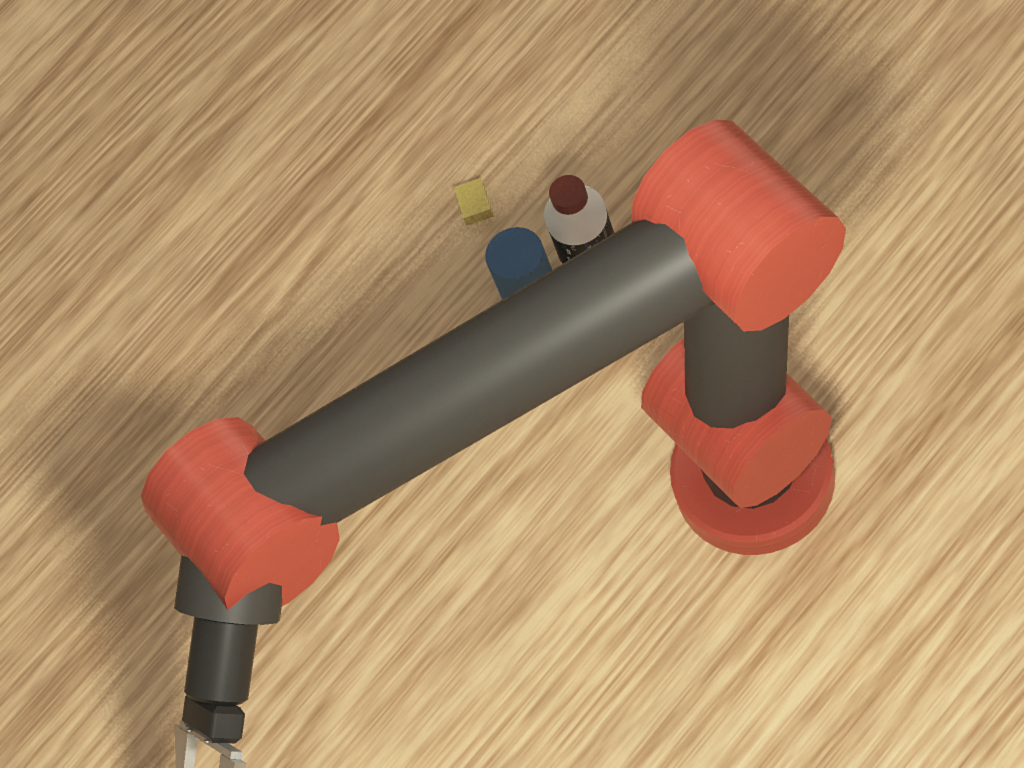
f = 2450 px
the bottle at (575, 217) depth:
2.00 m.
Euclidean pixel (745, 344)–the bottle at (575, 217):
0.33 m.
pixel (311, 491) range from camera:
1.70 m.
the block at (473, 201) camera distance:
2.12 m.
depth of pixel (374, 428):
1.68 m.
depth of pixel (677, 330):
2.04 m.
